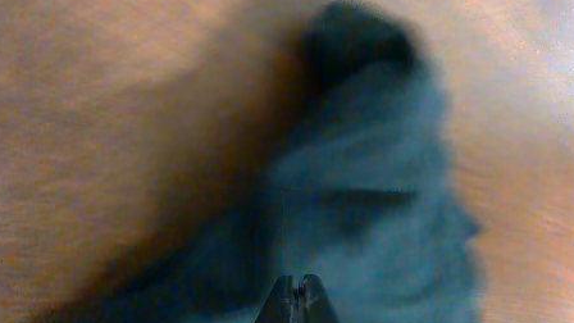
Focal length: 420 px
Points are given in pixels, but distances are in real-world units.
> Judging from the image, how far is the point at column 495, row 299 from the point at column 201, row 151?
23.1 centimetres.
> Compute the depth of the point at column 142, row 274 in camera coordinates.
12.7 centimetres.
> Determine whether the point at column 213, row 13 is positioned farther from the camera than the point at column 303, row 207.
Yes.
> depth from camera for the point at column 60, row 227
11.5 centimetres.
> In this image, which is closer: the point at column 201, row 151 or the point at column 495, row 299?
The point at column 201, row 151.
